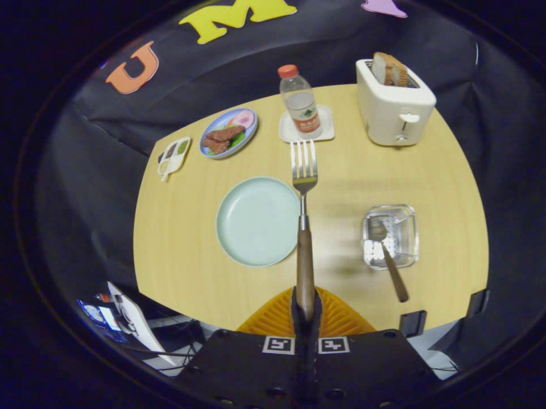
Depth of the white toaster at (394, 108) from the viewer?
A) 218 millimeters
B) 404 millimeters
A)

Depth of the round wooden table at (451, 187) from the viewer?
A) 255 millimeters
B) 420 millimeters
A)

Depth of the pale green plate at (249, 224) from the viewer?
A) 1248 millimeters
B) 399 millimeters
C) 706 millimeters
D) 226 millimeters
B)

Depth of point (325, 161) from the viewer?
A) 187 millimeters
B) 388 millimeters
C) 270 millimeters
D) 130 millimeters
B)

Depth of the small sauce tray at (173, 156) from the viewer?
A) 590 millimeters
B) 1025 millimeters
C) 340 millimeters
D) 1781 millimeters
A)

